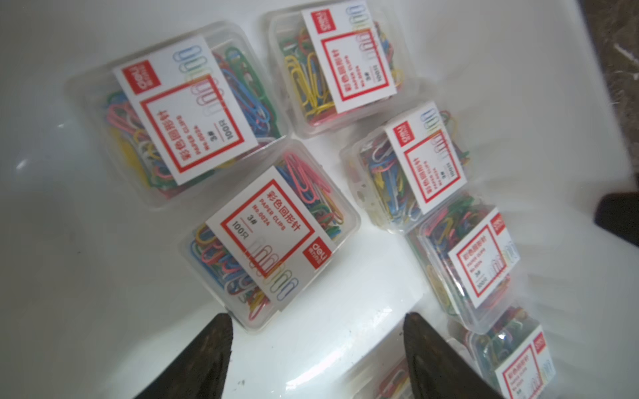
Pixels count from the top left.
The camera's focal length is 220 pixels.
What depth does the camera see point (458, 134) at?
A: 230 mm B: 133 mm
B

How much distance separates the camera from point (91, 225)?
A: 104 mm B: 225 mm
A

What's the additional depth of point (356, 265) compared with point (159, 156)?
A: 28 mm B: 11 mm C: 17 mm D: 44 mm
D

What's the distance from my viewpoint to point (304, 162)?
A: 153 mm B: 70 mm C: 103 mm D: 225 mm
C

